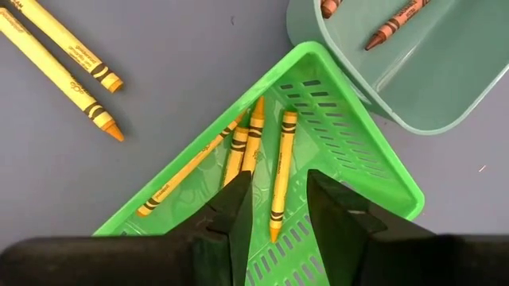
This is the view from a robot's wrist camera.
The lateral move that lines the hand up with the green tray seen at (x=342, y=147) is 4 cm right.
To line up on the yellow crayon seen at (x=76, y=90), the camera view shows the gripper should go up.
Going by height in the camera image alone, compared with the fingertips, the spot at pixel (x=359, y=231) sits lower.
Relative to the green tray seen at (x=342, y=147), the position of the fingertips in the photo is lower.
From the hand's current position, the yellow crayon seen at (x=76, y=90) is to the left.
